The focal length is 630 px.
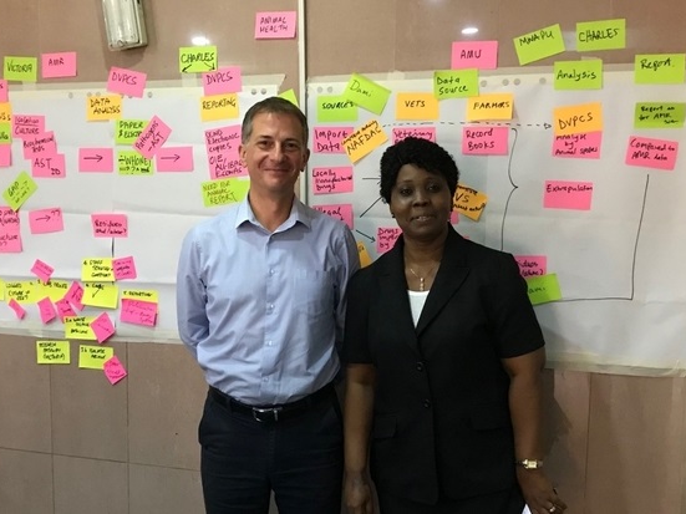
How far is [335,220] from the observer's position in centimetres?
160

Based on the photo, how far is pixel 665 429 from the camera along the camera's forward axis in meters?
1.60

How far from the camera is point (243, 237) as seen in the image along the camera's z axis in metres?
1.54

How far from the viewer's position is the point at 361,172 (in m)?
1.72

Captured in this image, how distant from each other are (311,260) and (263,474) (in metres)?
0.53

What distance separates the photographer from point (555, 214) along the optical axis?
161cm

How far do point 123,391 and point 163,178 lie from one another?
26.7 inches

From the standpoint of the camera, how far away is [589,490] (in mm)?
1649

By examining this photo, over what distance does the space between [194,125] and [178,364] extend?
71 cm

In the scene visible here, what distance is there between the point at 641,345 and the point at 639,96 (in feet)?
2.03

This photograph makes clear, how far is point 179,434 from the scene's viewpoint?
1933 mm

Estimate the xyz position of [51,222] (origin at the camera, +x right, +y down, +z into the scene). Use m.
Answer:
(-0.91, -0.11, 1.96)

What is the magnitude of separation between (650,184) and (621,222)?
112 millimetres

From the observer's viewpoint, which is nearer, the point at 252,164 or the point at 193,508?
the point at 252,164

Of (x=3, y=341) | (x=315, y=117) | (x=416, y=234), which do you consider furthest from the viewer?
(x=3, y=341)

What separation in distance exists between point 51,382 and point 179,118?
0.95 metres

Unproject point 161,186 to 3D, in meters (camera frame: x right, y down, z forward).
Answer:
(-0.54, -0.21, 1.86)

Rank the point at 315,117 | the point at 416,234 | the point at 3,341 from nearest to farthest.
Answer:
1. the point at 416,234
2. the point at 315,117
3. the point at 3,341

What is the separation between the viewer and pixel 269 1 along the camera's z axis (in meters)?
1.74

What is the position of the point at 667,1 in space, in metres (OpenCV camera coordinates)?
(0.78, -0.61, 1.50)

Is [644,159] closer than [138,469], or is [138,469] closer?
[644,159]

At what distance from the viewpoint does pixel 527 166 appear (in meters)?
1.61

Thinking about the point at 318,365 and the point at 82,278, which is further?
the point at 82,278
